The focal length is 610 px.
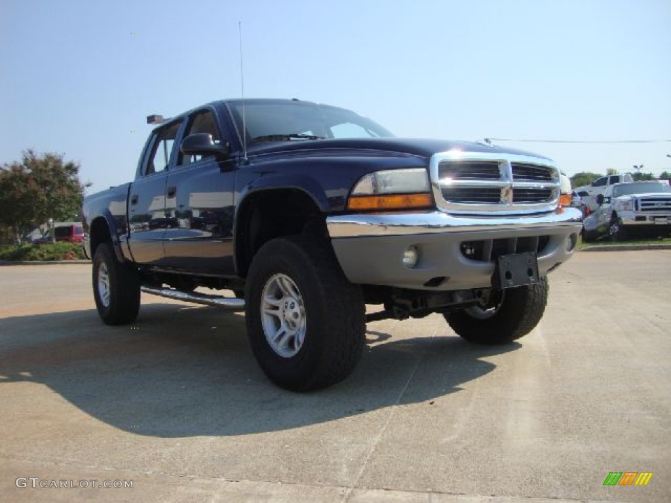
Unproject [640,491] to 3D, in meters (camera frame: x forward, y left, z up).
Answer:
(2.38, -1.18, -0.93)

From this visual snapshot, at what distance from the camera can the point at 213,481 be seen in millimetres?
2600

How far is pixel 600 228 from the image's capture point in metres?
19.1

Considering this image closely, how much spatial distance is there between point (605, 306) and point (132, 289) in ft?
17.0

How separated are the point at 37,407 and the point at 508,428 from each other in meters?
2.78

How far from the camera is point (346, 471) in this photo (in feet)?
8.66

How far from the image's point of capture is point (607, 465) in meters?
2.61

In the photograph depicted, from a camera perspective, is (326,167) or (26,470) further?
(326,167)

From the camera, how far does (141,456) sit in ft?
9.48

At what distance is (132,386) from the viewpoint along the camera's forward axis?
4.16 m

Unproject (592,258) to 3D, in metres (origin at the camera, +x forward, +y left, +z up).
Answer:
(13.01, -5.47, -0.15)

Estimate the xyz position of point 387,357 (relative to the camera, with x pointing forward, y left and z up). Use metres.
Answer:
(4.72, -0.40, -0.82)

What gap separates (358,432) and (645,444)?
1.34 m

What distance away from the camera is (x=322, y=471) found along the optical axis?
265 cm

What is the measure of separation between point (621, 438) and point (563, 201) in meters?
1.99

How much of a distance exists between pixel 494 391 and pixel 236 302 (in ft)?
6.21

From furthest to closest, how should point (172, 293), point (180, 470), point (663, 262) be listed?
point (663, 262) → point (172, 293) → point (180, 470)

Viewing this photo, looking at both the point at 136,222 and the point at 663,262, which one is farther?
the point at 663,262

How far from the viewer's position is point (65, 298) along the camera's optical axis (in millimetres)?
9711

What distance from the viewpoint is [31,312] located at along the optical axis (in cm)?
816

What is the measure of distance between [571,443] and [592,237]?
1764 centimetres

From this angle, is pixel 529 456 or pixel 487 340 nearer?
pixel 529 456

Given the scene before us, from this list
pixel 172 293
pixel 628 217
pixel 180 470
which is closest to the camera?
pixel 180 470
